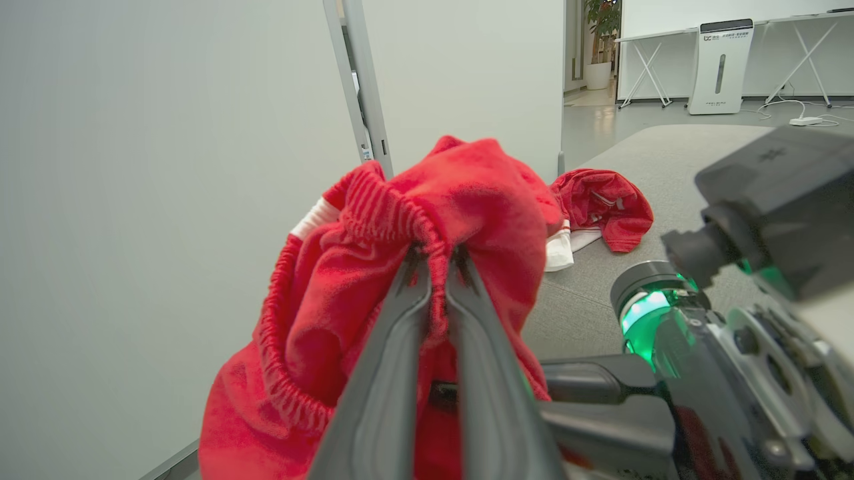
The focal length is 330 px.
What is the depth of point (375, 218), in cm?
9.7
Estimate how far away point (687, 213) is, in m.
0.51
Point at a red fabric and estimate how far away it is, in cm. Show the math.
Position in the image: (591, 191)
Edges: (555, 180), (648, 229)
Apparent size = sqrt((648 - 555)^2 + (229 - 180)^2) = 105 px
Physical size: about 14.6 cm
Distance = focal length * physical size / apparent size = 330 * 14.6 / 105 = 45.9 cm
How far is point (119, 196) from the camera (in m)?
0.45
